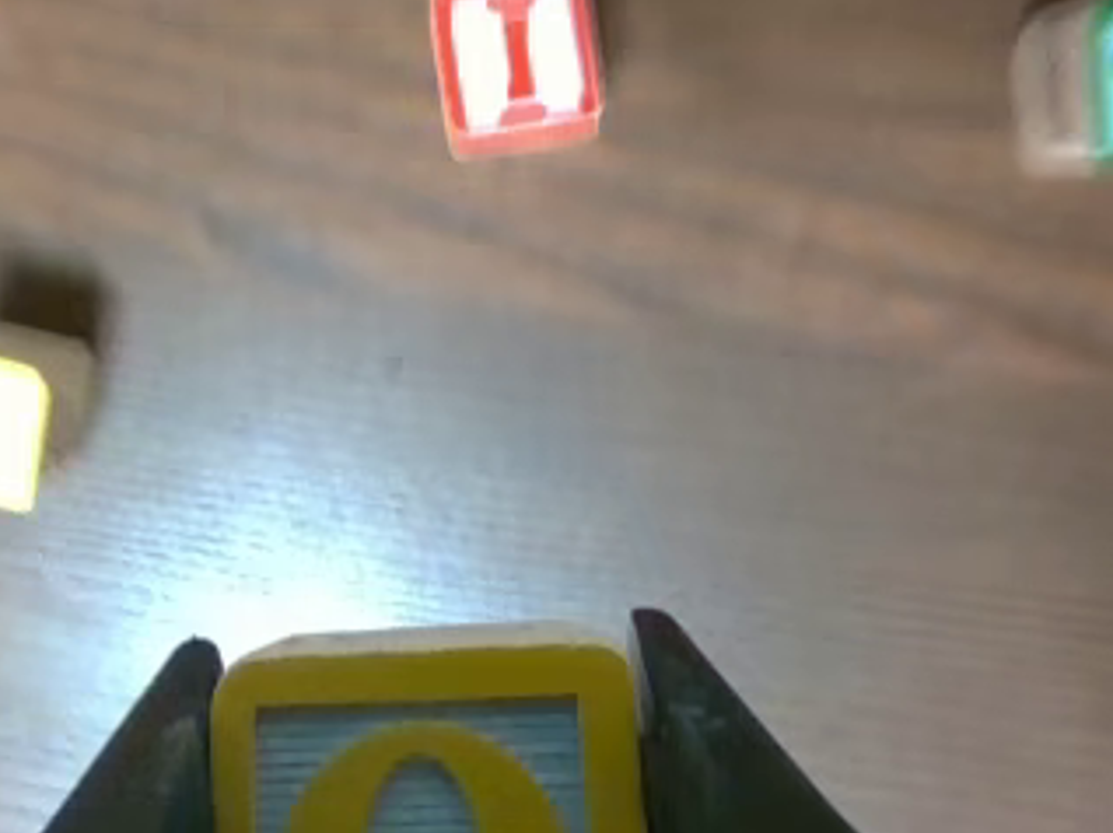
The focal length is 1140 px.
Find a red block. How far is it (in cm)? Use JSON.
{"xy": [516, 15], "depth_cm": 21.5}
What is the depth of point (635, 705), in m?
0.08
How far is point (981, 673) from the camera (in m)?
0.25
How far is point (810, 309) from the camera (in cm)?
24.6
